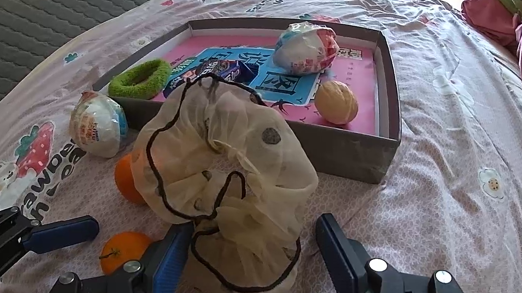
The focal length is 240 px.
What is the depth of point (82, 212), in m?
0.15
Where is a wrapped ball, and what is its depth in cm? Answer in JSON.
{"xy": [306, 48], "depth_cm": 19.7}
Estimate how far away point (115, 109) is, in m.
0.16
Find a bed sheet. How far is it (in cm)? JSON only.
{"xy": [454, 195], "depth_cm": 12.7}
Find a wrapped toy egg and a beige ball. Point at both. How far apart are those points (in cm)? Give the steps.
Wrapped toy egg: pixel (97, 127), depth ≈ 15.0 cm
Beige ball: pixel (336, 102), depth ≈ 15.4 cm
Gap across the image ≈ 17.4 cm
Depth gap = 15.4 − 15.0 = 0.4 cm
Straight-line distance = √(gap across the image² + depth gap²) = √(17.4² + 0.4²) = 17.4 cm
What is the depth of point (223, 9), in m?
0.44
